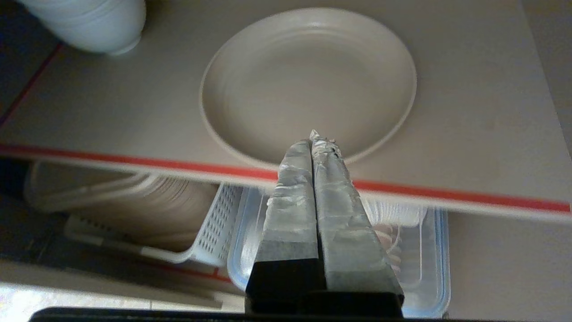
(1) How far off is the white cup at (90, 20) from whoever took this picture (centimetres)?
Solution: 31.2 cm
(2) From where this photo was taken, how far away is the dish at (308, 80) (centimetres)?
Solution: 30.3 cm
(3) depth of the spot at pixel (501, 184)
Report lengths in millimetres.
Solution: 225 mm
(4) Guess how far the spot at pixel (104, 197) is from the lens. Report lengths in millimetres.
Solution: 390 mm
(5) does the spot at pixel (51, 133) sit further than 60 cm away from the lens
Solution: no
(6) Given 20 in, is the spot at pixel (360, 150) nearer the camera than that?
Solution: yes
